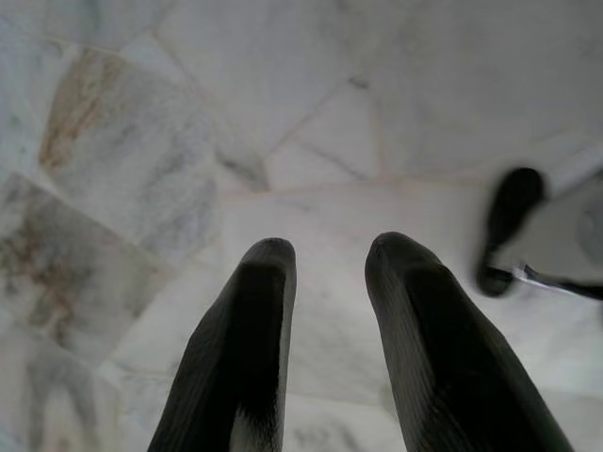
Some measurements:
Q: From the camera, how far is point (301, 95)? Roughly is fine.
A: 66 cm
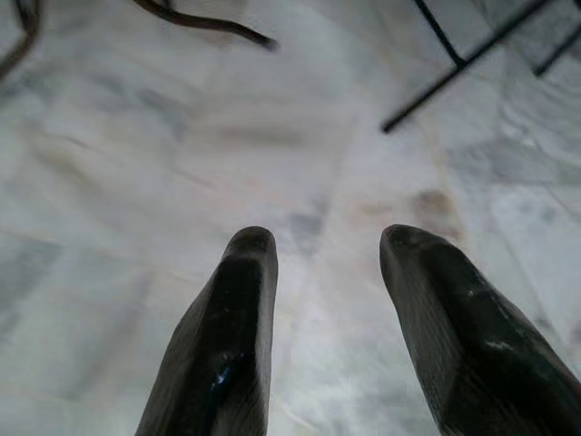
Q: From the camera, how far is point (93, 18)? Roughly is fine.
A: 88 cm
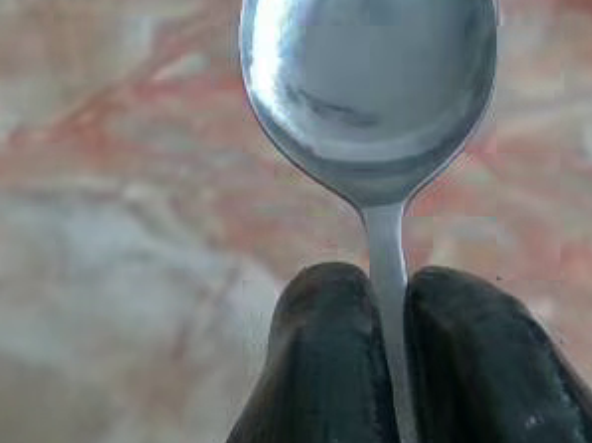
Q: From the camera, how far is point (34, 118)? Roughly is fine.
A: 30 cm
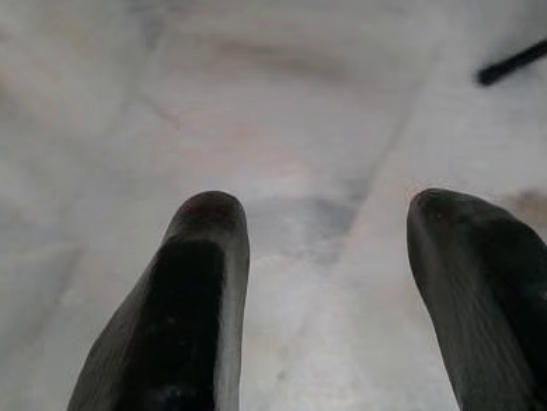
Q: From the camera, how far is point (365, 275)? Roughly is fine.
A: 73 cm
